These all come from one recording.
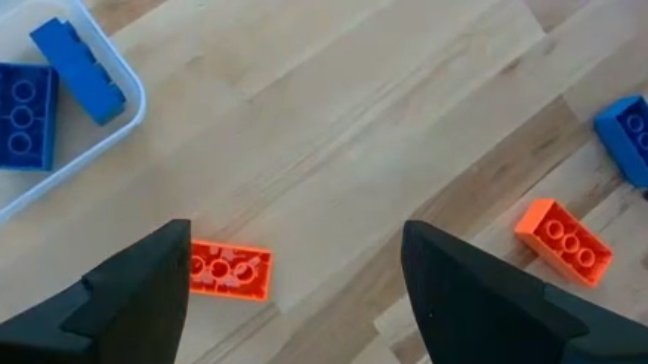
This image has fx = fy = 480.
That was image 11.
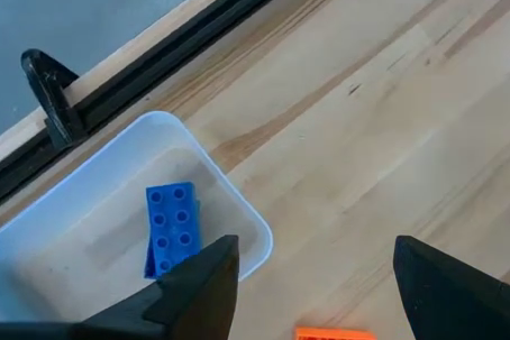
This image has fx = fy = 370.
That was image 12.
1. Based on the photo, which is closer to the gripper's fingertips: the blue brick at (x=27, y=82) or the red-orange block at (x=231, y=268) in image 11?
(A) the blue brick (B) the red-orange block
B
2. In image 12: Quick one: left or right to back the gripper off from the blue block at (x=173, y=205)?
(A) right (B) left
A
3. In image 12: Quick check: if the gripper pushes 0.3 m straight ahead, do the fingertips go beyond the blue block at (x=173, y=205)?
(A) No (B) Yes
B
